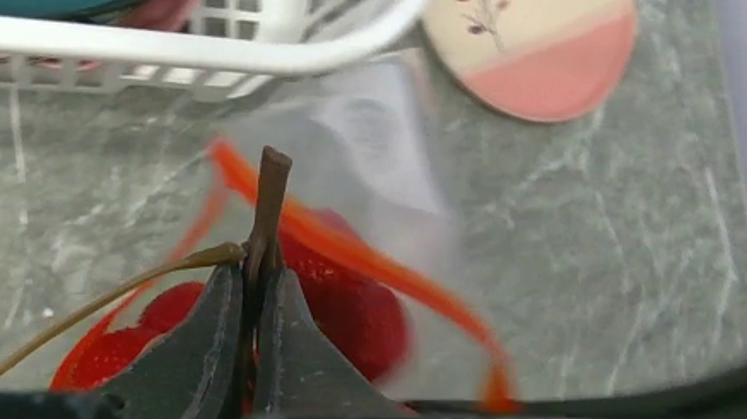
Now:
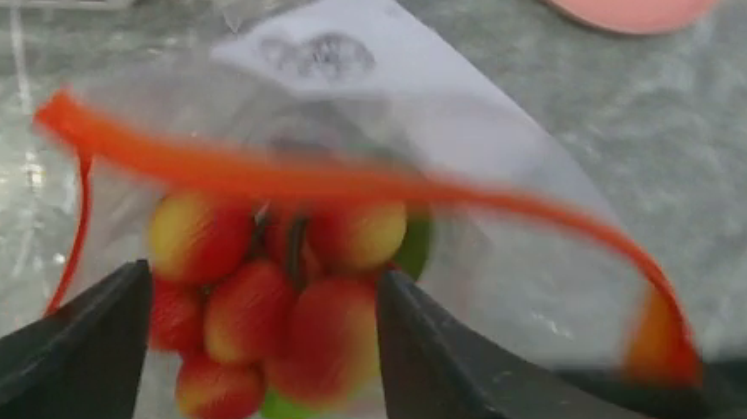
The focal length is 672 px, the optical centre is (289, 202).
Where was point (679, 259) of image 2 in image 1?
[583, 313]
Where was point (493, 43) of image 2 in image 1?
[425, 127]
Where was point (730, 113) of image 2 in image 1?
[621, 189]
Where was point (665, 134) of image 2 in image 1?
[569, 206]
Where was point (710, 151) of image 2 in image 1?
[605, 220]
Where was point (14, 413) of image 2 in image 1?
on the gripper
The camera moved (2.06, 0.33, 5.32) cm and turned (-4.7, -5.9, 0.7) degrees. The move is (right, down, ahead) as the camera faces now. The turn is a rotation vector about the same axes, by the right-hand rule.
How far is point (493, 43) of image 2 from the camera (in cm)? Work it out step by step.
In image 1: (425, 127)
Lens distortion: small
Without the rotation = (425, 127) rotated by (4.7, 5.9, -0.7) degrees = (500, 66)
Shift in y = 66 − 43 = 23 px
Pixels from centre = 66 − 202 = -136 px
Depth = (focal length × move down − pixels from centre × move ahead) / shift = (672 × 0.33 − (-136) × 5.32) / 23 = (221.76 − (-723.52)) / 23 = 945.28 / 23 = 41.1 cm
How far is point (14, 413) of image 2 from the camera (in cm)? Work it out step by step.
In image 1: it moves with the camera, so can't triangulate
Depth ≈ 7.9 cm
